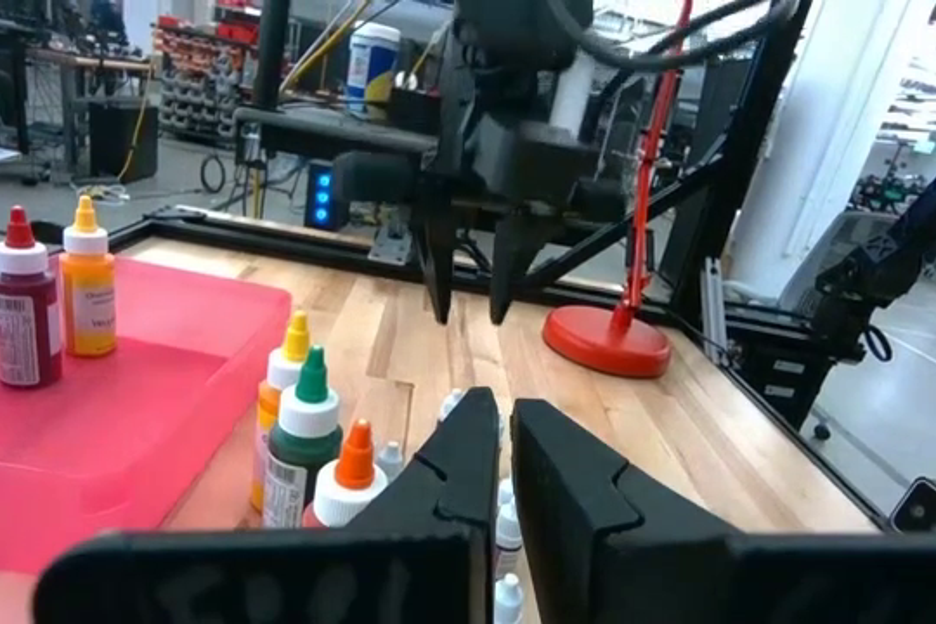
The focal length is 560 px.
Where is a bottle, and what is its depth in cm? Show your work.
Position in the image: (21, 283)
Endpoints: (15, 207), (34, 388)
Span in pixels = √((34 − 15)² + (388 − 207)²) = 182 px
Physical span ≈ 12.7 cm
Distance = focal length × physical span ÷ span in pixels = 560 × 12.7 ÷ 182 = 39.1 cm
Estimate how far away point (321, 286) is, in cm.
66.3
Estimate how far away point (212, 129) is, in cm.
482.2
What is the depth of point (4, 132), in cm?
351.0
